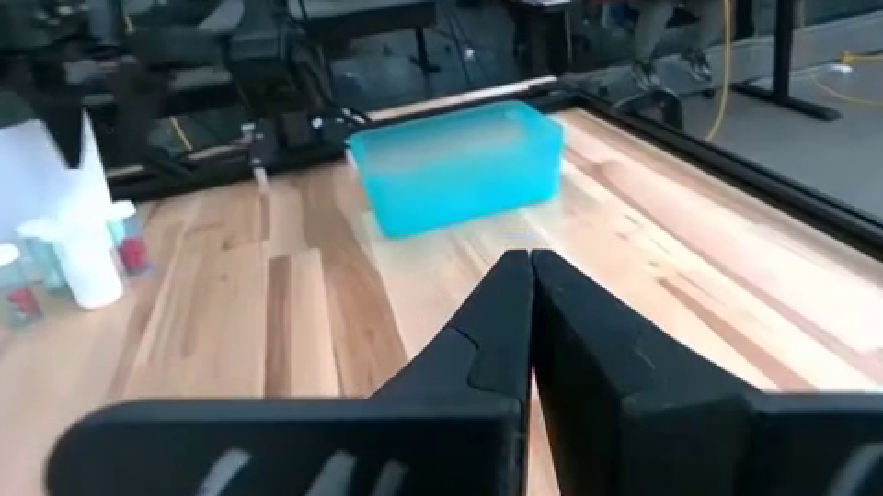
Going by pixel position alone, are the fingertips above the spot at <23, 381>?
Yes.
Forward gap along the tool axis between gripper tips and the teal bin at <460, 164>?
About 37.9 cm along the axis.
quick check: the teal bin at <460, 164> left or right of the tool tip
Going by the photo, left.
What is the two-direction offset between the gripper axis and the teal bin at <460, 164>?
The gripper should go 2.7 cm left and 11.6 cm down.
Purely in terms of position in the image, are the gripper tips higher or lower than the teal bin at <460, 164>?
The gripper tips are lower in the image.
